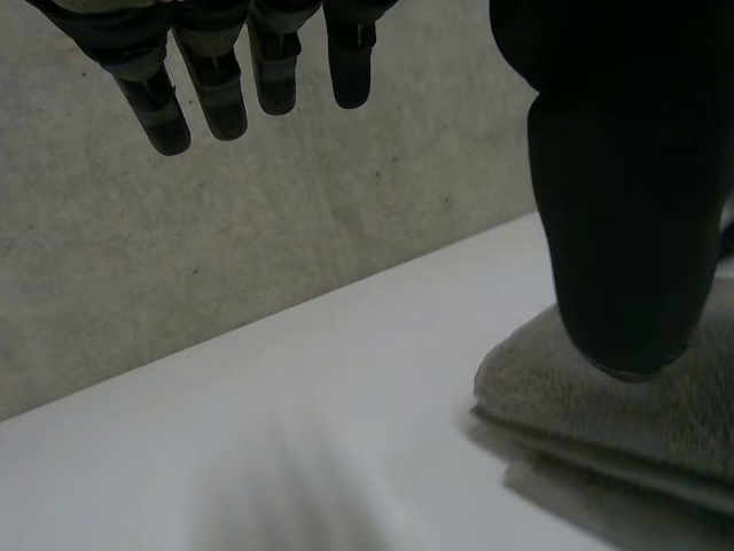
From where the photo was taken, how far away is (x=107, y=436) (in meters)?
0.450

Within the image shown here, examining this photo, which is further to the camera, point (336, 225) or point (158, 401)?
point (336, 225)

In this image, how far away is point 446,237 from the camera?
2.590ft

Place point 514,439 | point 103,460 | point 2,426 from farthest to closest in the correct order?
point 2,426 → point 103,460 → point 514,439

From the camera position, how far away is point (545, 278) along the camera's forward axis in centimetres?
53.3

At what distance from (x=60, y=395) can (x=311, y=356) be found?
36.5 centimetres

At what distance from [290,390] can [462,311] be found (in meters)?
0.205

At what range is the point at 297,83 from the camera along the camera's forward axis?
0.643 meters

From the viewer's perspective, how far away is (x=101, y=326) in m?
0.599

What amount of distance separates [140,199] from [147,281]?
11.1 cm

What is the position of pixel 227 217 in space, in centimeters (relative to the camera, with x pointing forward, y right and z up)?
(63.9, -20.0, 8.8)

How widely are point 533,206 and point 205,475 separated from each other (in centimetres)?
73.5

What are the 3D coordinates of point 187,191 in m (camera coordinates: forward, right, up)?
(0.613, -0.247, 0.121)

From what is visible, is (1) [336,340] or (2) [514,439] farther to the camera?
(1) [336,340]

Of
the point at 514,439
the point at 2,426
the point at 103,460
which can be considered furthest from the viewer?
the point at 2,426

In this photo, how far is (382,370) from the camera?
42.5cm

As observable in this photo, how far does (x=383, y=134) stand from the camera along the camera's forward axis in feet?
2.330

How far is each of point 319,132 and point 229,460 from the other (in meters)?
0.483

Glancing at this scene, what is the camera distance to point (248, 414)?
0.413 meters

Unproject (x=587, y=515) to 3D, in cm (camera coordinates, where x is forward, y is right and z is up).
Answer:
(22.4, 11.0, -11.9)

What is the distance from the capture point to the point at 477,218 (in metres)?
0.808

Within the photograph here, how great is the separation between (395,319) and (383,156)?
304 millimetres
